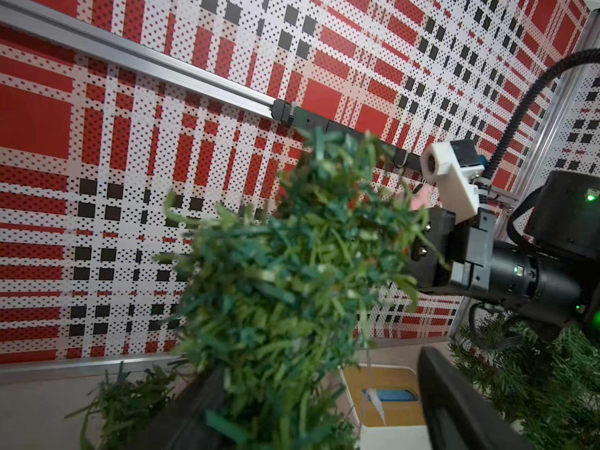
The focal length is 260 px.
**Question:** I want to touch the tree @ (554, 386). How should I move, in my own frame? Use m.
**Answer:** 0.312 right; 0.271 down; 0.158 forward

